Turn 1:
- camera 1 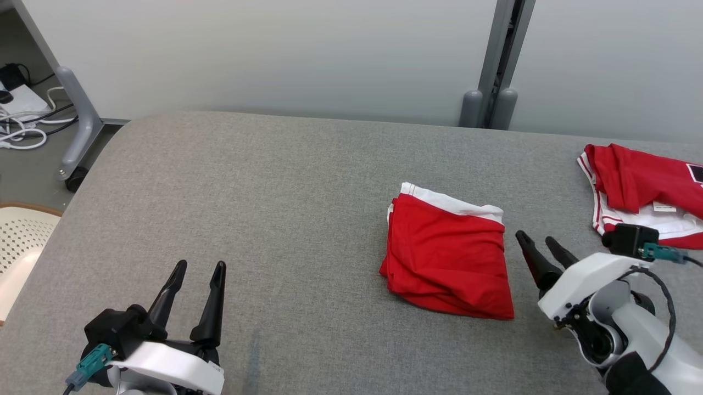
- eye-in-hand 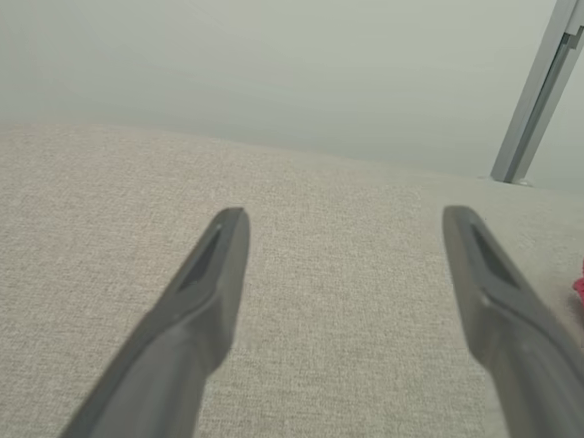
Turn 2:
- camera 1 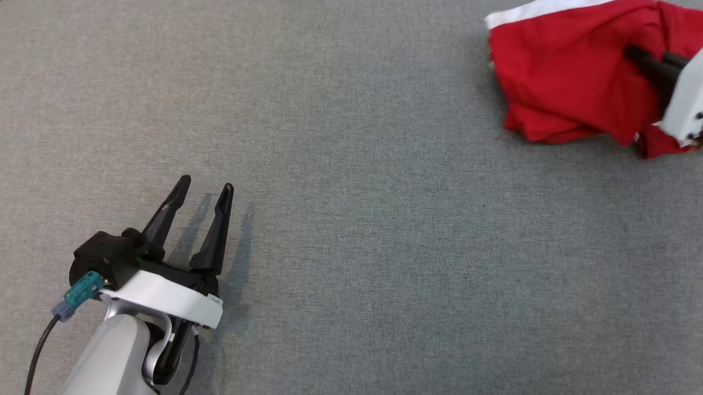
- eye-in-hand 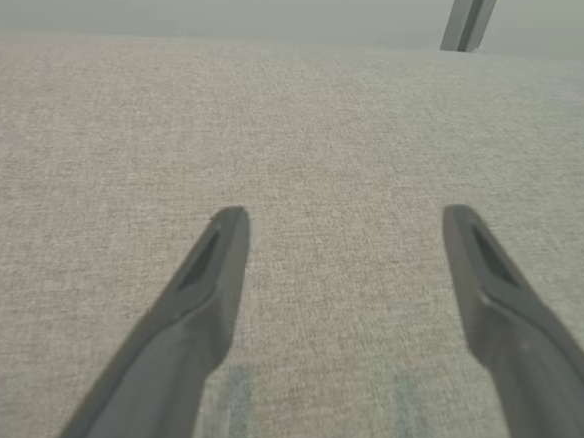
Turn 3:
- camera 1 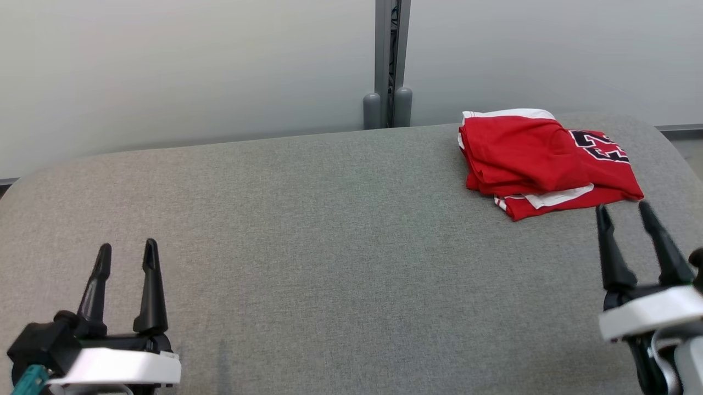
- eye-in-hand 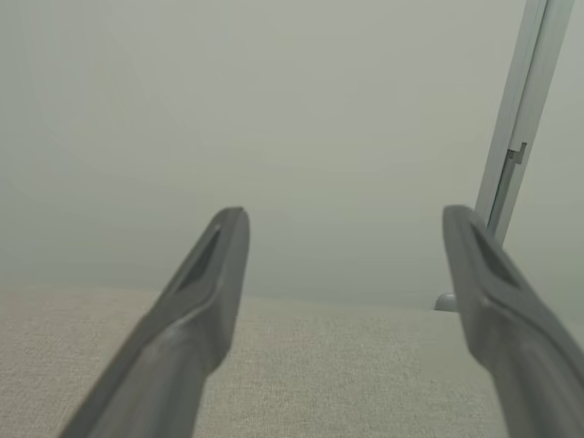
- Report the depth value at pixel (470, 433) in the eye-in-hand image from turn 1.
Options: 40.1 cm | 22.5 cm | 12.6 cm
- 22.5 cm
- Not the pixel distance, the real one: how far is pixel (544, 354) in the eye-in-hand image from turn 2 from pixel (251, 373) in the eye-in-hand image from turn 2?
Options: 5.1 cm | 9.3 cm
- 9.3 cm
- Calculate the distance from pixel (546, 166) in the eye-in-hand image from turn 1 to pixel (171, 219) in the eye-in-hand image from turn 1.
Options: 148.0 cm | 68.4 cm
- 68.4 cm
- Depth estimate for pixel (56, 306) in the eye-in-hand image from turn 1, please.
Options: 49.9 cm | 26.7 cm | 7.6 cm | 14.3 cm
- 26.7 cm
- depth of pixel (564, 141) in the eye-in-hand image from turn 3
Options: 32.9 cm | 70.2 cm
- 70.2 cm
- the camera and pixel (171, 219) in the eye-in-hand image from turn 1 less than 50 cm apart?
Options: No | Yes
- Yes
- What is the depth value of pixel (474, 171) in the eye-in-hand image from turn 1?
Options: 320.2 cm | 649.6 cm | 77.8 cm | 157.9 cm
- 77.8 cm
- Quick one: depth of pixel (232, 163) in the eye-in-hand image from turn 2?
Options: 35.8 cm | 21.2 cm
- 21.2 cm
